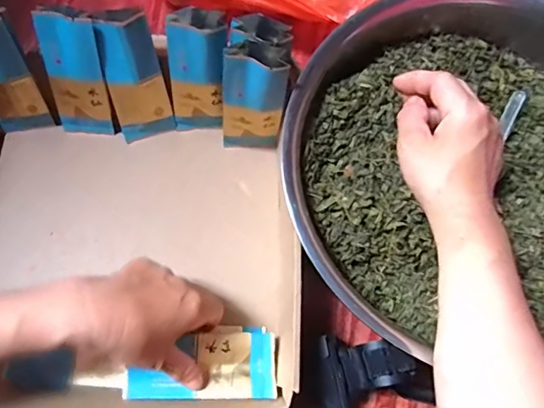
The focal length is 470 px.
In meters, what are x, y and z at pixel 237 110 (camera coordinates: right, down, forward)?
(-0.033, -0.085, 0.437)

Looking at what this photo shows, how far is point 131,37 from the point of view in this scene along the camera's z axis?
40.1 centimetres

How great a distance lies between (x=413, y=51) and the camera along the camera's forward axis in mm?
457

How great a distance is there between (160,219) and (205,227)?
0.151 ft

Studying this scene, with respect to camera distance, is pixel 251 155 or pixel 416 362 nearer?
pixel 416 362

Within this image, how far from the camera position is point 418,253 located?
0.39 m

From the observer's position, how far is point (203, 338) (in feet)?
1.31

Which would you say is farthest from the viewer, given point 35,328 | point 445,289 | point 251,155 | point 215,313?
point 251,155

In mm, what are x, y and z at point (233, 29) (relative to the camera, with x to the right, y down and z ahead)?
(-33, -141, 388)

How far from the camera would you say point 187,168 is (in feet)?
1.58

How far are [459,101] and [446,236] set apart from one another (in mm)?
100

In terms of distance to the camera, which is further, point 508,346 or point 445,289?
point 445,289

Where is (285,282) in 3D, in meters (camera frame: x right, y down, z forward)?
(0.011, 0.076, 0.451)

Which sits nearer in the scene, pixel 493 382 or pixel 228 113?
pixel 493 382

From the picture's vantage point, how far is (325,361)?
15.85 inches

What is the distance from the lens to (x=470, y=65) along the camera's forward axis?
1.488 feet

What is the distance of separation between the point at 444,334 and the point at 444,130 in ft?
0.48

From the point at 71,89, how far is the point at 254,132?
0.589 feet

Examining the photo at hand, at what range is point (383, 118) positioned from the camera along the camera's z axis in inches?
16.37

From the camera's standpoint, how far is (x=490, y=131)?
0.37 m

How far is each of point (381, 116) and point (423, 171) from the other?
7.4 centimetres

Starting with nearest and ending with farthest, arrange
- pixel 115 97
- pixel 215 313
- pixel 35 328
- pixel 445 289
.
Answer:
pixel 35 328, pixel 445 289, pixel 215 313, pixel 115 97
